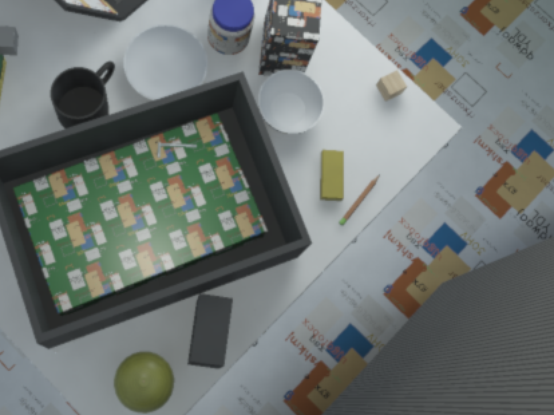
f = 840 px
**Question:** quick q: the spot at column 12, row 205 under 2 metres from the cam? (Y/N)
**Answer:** Y.

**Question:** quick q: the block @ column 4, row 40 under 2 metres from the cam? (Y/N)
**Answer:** Y.

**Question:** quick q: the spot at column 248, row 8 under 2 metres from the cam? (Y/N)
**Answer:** Y.

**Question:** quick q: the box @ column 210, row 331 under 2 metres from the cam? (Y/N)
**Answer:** Y.

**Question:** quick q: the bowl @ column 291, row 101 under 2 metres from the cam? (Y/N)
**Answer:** Y.

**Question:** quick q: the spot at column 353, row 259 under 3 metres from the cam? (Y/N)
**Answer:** Y.

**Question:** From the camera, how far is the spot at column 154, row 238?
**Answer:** 1.17 metres.

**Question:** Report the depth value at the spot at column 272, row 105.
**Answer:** 1.29 metres.

